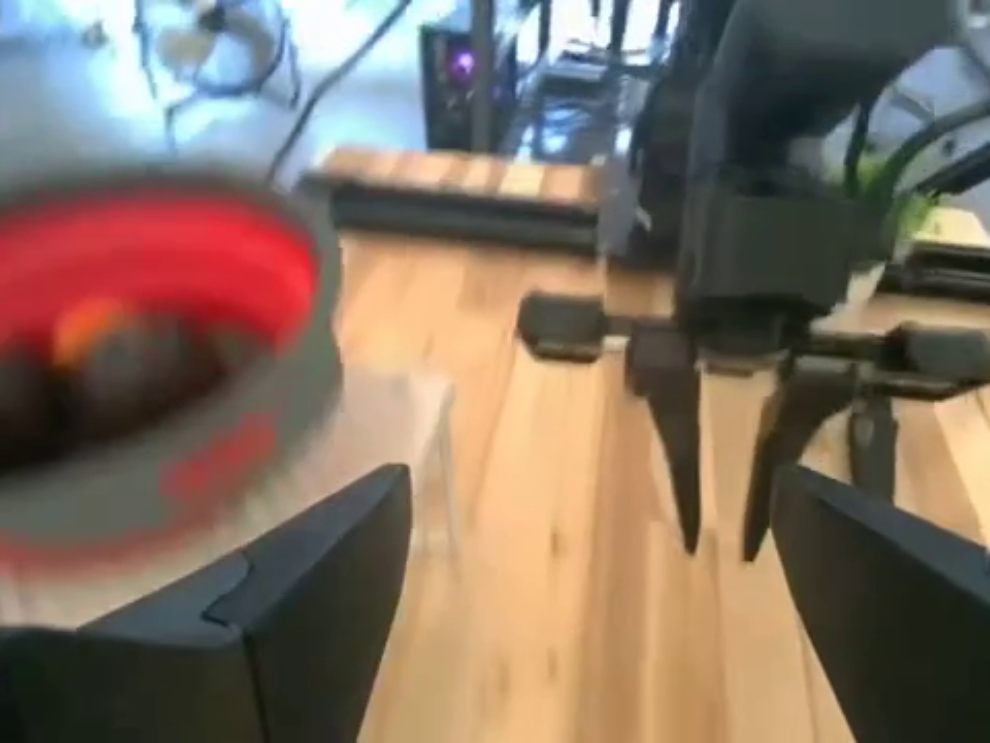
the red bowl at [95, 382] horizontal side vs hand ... Left.
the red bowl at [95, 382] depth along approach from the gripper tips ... 12.4 centimetres.
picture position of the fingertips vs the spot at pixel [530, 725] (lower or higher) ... Higher.
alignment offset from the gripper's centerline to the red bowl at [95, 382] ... 16.9 centimetres left / 2.7 centimetres down.
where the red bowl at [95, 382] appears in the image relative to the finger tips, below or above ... Above.
